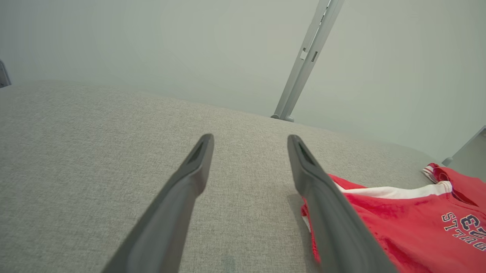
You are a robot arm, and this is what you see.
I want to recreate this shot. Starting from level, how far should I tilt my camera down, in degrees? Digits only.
34
